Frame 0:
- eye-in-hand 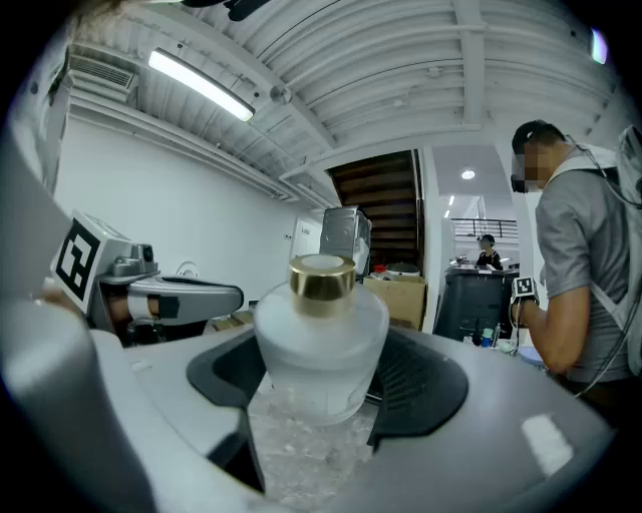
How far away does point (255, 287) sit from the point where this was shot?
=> About 2.70 metres
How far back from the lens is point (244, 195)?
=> About 2.40 metres
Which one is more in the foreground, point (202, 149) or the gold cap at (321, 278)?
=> The gold cap at (321, 278)
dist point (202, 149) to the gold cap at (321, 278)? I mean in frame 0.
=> About 2.55 metres
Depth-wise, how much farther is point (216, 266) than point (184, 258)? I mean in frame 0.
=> About 0.42 metres
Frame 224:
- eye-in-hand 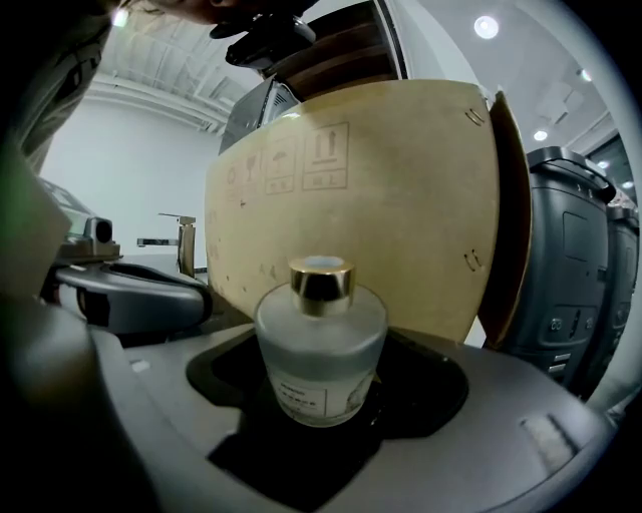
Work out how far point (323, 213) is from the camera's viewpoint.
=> About 0.14 metres
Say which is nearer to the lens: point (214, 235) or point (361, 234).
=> Point (361, 234)
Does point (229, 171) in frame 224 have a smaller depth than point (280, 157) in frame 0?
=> Yes
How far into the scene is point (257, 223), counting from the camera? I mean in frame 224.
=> About 0.19 metres
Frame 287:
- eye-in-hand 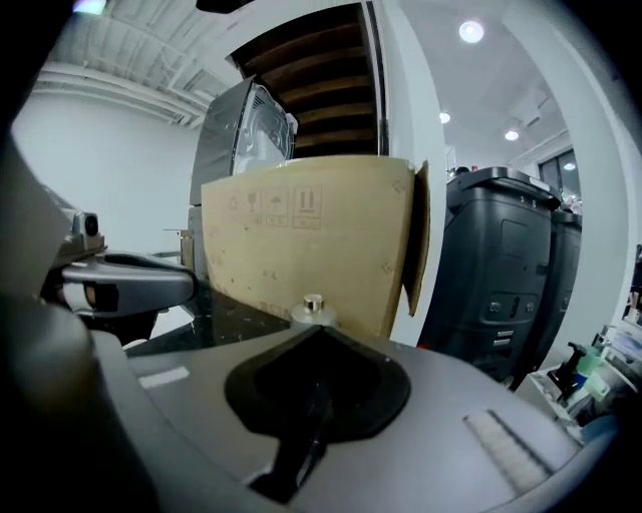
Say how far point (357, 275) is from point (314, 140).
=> About 1.85 metres
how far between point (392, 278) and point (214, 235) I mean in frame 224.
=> About 0.33 metres
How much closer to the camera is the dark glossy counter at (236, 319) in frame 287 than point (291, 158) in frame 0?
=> 1.78 metres
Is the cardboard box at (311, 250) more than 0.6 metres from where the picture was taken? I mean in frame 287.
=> No
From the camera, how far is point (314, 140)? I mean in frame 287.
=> About 1.51 metres
